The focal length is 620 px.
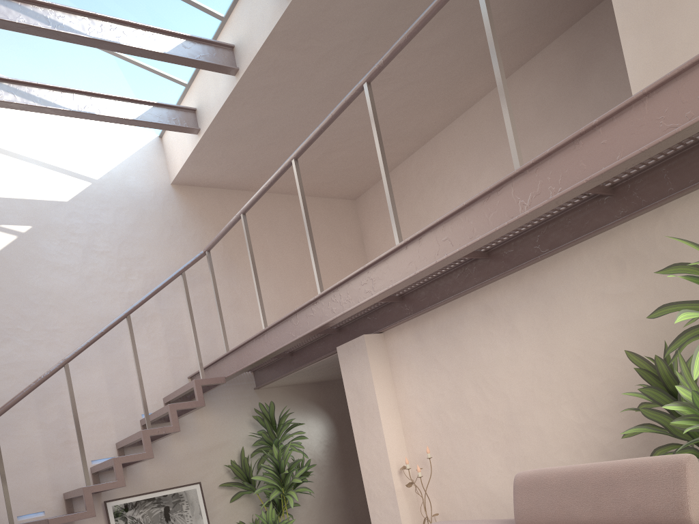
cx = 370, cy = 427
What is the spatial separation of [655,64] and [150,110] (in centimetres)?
425

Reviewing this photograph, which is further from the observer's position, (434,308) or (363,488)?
(363,488)

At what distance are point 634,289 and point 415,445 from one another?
202cm

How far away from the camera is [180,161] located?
6117 mm

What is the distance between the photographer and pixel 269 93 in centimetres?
520

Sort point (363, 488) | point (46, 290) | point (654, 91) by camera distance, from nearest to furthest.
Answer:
point (654, 91) → point (46, 290) → point (363, 488)

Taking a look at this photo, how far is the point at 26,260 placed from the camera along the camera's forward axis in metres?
5.54

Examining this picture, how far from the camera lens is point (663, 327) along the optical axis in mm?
2999

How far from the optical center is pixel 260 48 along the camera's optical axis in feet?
15.1

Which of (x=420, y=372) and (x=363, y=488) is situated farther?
(x=363, y=488)

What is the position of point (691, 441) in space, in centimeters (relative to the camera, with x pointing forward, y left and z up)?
(224, -117, -5)

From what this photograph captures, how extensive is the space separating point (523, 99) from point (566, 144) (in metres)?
3.65

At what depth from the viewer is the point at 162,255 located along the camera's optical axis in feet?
20.5

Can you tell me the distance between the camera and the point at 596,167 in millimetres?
2403

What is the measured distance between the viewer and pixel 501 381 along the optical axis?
3.88 meters

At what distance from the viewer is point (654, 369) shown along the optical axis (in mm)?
2686

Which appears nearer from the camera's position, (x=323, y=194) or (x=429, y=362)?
(x=429, y=362)

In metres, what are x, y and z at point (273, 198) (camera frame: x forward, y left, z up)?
(7.10, 1.11, 2.62)

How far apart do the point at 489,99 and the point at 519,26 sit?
0.93 metres

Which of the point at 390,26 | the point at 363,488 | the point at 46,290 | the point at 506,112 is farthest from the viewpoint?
the point at 363,488

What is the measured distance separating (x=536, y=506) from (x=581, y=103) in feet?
13.4

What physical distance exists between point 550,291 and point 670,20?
1.33 metres

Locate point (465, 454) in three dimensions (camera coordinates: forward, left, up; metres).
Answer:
(4.23, -0.65, -0.19)
